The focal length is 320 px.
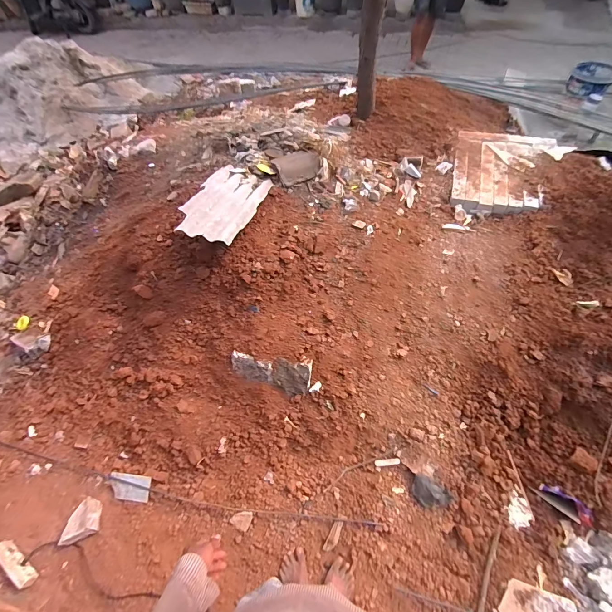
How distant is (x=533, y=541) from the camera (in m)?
1.17

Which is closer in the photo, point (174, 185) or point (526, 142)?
point (174, 185)

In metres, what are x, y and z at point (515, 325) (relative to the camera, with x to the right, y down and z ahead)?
(0.937, 0.085, 1.413)

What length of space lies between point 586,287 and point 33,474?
260.7 cm

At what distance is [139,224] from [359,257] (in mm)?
1174

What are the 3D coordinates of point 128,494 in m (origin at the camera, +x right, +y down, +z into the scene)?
(-0.762, 0.807, 1.358)

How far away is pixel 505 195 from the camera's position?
5.741ft

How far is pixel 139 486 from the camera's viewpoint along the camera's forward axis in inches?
53.67

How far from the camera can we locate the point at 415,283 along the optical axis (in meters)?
1.56

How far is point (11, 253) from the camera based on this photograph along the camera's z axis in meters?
2.05

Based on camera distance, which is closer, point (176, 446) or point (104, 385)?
point (176, 446)

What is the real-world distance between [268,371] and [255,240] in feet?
2.06

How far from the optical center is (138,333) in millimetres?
1525

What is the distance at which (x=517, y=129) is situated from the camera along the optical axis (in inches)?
88.42

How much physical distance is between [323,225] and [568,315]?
3.818 ft

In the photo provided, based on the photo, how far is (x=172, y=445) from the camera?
4.570 feet

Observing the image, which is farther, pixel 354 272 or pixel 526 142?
pixel 526 142

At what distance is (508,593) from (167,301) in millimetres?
1752

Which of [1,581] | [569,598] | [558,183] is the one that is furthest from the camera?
[558,183]

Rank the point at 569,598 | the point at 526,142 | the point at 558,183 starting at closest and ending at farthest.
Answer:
the point at 569,598 < the point at 558,183 < the point at 526,142

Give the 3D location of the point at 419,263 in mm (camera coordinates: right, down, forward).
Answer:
(574, -214, 1594)

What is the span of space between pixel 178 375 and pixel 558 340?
1649 mm

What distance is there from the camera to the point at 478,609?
108.2 centimetres
